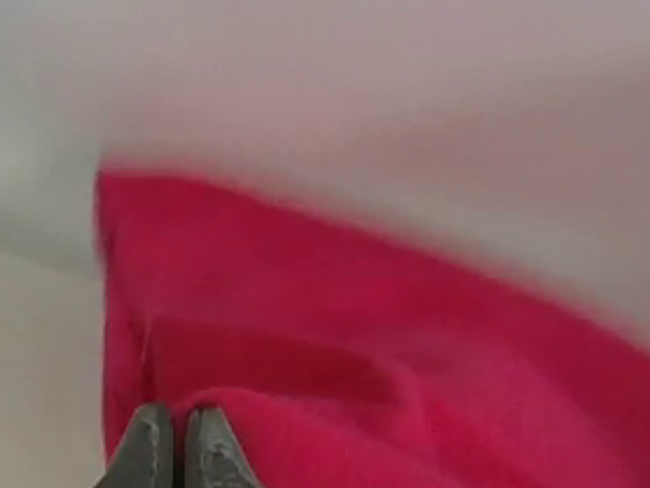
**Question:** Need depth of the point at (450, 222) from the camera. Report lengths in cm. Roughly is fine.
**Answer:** About 63 centimetres.

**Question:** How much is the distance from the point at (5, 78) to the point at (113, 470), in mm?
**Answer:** About 429 millimetres.

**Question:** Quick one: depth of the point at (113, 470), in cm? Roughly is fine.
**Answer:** About 11 centimetres.

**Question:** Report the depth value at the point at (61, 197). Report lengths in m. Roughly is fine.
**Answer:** About 0.58 metres.

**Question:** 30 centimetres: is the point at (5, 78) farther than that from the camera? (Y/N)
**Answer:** Y.

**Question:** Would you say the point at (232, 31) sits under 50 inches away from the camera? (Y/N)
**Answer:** Y.

